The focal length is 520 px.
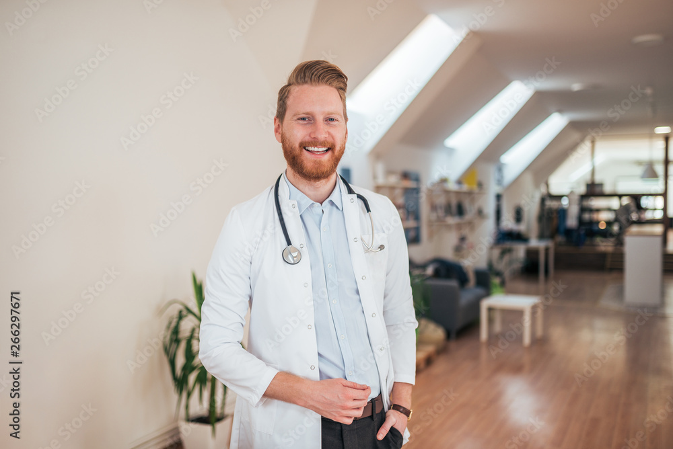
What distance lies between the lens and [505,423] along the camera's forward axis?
12.1 feet

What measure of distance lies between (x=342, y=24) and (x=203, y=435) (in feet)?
9.51

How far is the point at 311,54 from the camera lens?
383cm

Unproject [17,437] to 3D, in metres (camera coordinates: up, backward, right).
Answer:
(-0.98, -2.38, -1.46)

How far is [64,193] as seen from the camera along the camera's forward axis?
259cm

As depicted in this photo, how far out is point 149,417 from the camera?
3.08 m

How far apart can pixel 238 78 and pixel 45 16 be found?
1.35 m

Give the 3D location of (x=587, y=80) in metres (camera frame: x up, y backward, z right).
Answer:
(1.97, -7.08, 3.43)

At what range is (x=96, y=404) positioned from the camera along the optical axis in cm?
274

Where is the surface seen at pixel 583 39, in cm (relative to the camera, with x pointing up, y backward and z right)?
(187, -521, 248)

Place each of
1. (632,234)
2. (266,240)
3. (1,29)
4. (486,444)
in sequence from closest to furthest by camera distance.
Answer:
(266,240) < (1,29) < (486,444) < (632,234)

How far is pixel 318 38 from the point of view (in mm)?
3736

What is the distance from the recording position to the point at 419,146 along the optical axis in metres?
7.37

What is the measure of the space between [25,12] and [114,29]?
476 millimetres

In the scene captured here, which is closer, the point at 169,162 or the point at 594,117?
the point at 169,162

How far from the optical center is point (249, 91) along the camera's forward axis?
12.3ft

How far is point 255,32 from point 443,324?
151 inches

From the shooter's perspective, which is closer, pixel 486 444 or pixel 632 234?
pixel 486 444

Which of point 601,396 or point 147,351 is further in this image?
point 601,396

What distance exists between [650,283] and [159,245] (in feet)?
23.7

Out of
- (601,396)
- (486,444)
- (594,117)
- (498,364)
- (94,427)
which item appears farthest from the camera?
(594,117)

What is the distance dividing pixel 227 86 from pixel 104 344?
6.01ft

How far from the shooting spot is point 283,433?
4.45ft
